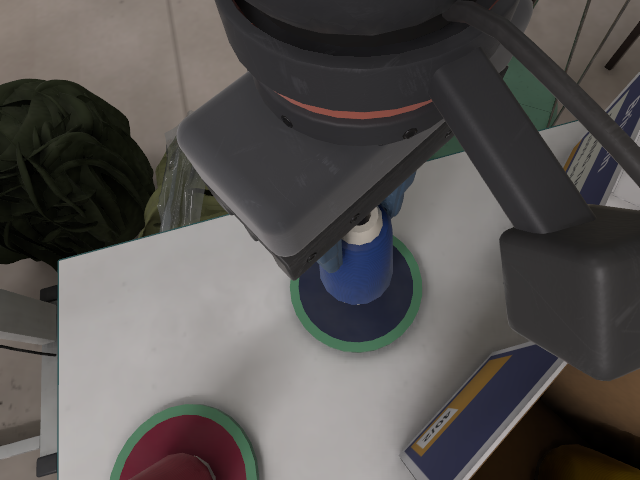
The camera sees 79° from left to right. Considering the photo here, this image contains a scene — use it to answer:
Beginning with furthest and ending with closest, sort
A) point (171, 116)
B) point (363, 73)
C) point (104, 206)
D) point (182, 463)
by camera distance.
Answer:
point (171, 116) → point (104, 206) → point (182, 463) → point (363, 73)

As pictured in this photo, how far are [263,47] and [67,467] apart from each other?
0.389 meters

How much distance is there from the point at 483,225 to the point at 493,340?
0.108m

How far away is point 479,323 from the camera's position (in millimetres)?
338

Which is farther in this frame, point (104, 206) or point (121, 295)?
point (104, 206)

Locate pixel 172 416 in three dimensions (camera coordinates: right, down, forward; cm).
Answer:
(-12.3, 14.7, 32.2)

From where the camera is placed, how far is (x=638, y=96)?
26.6 centimetres

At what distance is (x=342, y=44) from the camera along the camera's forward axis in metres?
0.076

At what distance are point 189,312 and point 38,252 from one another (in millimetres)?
967

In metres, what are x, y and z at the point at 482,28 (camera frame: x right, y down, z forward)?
(0.027, -0.035, 0.065)

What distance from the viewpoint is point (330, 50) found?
3.18 inches

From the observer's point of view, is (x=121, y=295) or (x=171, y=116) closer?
(x=121, y=295)

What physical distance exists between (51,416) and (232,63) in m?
1.291

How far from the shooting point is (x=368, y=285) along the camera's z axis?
0.851ft

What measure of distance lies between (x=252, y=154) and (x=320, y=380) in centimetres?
27.0

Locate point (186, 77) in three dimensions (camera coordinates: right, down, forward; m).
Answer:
(-0.515, -0.627, 1.489)

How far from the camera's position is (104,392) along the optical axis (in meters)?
0.341

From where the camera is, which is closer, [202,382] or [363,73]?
[363,73]

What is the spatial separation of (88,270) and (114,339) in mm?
79

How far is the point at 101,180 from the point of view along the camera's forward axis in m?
1.030

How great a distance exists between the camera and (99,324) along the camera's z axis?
1.195ft

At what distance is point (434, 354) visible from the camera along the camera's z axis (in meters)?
0.331

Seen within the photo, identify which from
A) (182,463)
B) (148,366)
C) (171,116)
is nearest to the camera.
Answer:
(182,463)
